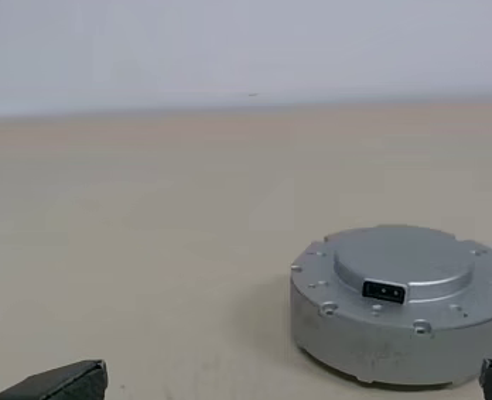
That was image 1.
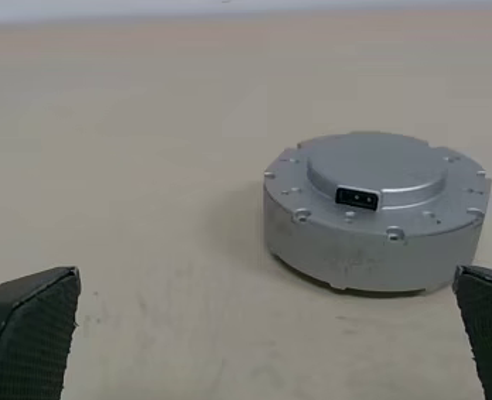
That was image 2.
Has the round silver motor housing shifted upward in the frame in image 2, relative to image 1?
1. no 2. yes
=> 2.
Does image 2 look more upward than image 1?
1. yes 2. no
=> 2.
